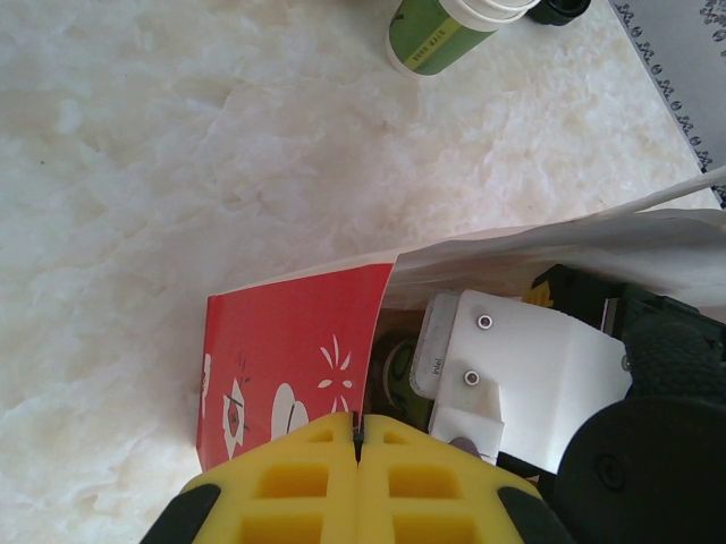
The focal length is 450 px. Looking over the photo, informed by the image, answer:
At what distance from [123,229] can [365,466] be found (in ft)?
0.99

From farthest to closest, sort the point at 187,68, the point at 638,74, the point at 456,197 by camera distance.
1. the point at 638,74
2. the point at 456,197
3. the point at 187,68

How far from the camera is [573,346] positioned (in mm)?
150

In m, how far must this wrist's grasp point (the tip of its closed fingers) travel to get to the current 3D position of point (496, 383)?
0.07

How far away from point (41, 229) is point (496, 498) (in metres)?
0.33

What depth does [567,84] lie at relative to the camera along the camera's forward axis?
1.655ft

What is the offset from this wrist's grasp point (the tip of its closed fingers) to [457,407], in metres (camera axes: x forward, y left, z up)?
(0.055, -0.033, -0.010)

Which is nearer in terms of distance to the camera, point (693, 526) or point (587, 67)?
point (693, 526)

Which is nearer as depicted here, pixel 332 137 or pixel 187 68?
pixel 187 68

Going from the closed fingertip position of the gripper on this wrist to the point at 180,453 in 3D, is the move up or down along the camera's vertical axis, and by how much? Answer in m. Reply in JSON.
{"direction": "down", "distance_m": 0.091}

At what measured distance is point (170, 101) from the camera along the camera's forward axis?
33.5cm

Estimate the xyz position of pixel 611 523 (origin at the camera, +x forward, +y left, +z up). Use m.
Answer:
(0.076, -0.044, -0.043)

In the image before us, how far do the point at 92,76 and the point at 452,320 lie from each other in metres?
0.32

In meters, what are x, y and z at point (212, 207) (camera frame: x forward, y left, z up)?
(0.339, 0.109, 0.052)

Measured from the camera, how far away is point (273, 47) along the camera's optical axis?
0.37 meters

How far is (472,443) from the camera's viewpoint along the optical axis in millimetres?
143

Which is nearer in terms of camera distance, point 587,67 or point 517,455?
point 517,455

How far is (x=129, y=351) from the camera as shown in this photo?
1.008 feet

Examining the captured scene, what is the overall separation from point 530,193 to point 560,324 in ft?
1.14

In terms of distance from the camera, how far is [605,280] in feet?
0.63

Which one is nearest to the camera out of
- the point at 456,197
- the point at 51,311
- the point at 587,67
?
the point at 51,311

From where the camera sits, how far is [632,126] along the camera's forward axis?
541 mm

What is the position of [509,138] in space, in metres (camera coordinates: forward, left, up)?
(0.461, -0.160, 0.142)

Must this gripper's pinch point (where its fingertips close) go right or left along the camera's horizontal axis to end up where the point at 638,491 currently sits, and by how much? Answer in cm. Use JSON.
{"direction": "right", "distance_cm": 4.6}

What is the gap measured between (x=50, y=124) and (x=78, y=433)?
210mm

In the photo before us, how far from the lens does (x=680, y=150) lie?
0.57m
